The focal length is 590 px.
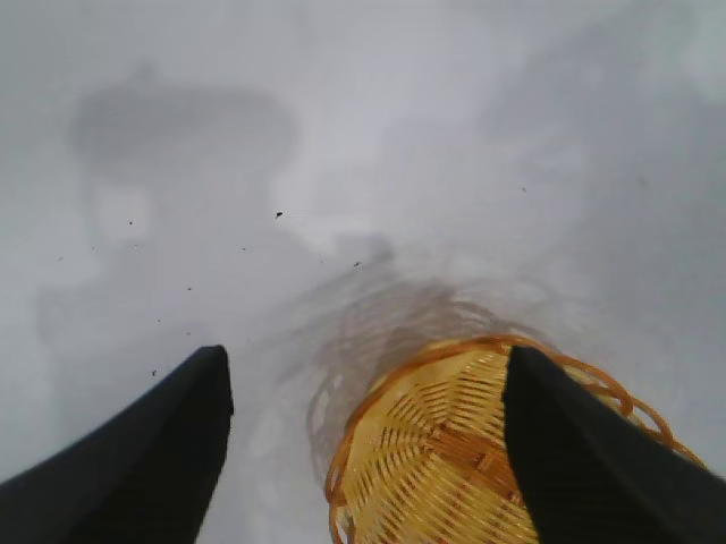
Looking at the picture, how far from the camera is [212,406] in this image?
10.9cm

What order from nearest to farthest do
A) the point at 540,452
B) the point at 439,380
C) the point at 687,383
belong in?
1. the point at 540,452
2. the point at 439,380
3. the point at 687,383

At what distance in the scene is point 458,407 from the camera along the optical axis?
0.243 m

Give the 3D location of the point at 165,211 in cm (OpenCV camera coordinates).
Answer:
(-8.7, -1.9, 25.0)

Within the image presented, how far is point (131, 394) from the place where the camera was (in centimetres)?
25.7

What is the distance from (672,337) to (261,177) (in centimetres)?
19.9

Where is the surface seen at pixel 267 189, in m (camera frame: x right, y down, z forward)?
(-0.045, -0.029, 0.255)

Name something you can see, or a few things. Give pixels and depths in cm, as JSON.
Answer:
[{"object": "basket", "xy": [455, 455], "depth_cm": 24.6}]

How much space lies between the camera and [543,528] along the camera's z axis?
104 millimetres

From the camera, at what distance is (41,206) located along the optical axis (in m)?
0.242

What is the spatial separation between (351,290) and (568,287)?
0.335 ft

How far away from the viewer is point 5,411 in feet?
0.820

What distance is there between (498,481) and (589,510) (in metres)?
0.176

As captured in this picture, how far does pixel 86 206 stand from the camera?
245mm

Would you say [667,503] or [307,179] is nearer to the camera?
[667,503]

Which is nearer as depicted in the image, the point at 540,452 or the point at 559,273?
the point at 540,452

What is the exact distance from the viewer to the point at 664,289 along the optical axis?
10.65 inches

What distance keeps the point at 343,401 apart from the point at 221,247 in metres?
0.089
